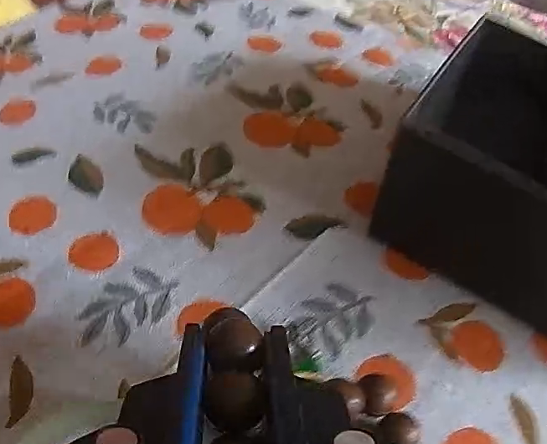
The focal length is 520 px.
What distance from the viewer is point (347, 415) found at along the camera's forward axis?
8.9 centimetres

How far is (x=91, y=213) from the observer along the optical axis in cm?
19.7

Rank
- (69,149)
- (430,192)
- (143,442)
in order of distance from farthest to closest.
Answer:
1. (69,149)
2. (430,192)
3. (143,442)

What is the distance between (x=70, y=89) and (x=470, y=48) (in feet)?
0.664

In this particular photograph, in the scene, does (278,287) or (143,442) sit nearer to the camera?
(143,442)

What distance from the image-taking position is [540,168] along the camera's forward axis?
0.759 feet

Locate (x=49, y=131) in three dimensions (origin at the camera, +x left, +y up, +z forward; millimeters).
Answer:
(107, 44, 228)

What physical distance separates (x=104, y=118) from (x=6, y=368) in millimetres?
133

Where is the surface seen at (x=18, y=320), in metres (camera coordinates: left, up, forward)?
(0.087, -0.034, 0.161)

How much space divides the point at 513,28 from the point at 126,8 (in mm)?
245

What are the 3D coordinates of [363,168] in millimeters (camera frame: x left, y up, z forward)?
(-40, 24, 229)

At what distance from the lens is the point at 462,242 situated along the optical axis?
17.5cm

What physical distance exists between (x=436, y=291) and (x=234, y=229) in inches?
3.17

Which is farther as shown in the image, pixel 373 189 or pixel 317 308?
pixel 373 189

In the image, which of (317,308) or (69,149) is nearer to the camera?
(317,308)

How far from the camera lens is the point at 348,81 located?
0.910 feet

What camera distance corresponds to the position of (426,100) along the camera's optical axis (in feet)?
0.584

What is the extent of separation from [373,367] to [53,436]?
0.104m

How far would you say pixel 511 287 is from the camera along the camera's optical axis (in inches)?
6.81

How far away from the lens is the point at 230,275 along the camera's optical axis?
0.602ft

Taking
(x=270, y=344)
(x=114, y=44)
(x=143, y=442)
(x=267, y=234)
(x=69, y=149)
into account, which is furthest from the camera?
(x=114, y=44)

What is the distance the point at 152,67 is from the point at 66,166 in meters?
0.087

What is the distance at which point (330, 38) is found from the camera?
310 millimetres
